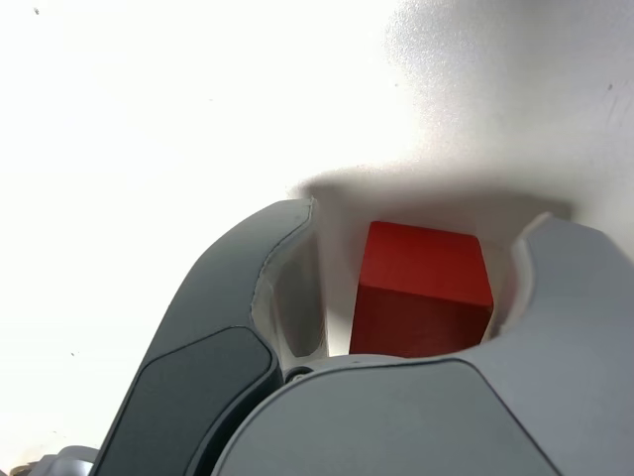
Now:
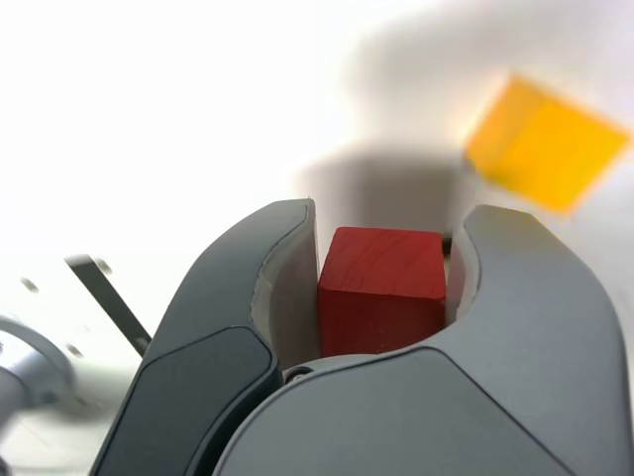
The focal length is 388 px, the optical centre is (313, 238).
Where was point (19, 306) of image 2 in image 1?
hidden
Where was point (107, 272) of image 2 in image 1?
hidden
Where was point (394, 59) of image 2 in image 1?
hidden
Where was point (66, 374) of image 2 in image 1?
out of view
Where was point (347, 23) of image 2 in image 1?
hidden
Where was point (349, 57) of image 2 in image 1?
hidden
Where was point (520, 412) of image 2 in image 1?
on the gripper
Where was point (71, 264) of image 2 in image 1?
hidden
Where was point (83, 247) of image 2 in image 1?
hidden
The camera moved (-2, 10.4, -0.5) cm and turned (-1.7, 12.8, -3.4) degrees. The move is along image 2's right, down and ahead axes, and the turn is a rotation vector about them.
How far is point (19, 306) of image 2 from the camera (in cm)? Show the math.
Same point in image 1: hidden, so can't triangulate
Estimated depth ~ 28.3 cm
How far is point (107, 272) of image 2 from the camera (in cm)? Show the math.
Same point in image 1: hidden, so can't triangulate
Estimated depth ~ 25.8 cm
